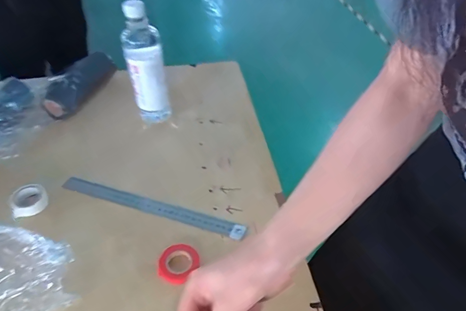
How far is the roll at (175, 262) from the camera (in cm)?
49.2
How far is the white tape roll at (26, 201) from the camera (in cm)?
56.3
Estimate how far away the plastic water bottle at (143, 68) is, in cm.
64.8
